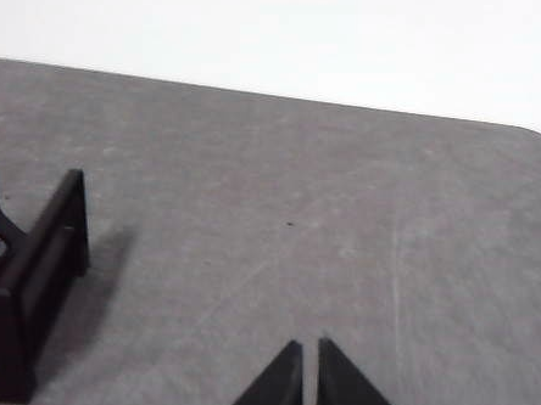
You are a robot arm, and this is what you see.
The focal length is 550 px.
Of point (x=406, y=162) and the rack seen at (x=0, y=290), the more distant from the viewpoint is point (x=406, y=162).
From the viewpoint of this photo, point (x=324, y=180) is 21.3 in away.
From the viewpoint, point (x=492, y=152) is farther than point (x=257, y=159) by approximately 4.0 in.
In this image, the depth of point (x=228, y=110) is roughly 25.8 in.
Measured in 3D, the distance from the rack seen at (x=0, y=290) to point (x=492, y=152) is 22.6 in.
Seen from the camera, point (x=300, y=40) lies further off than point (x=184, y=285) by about 11.7 in.
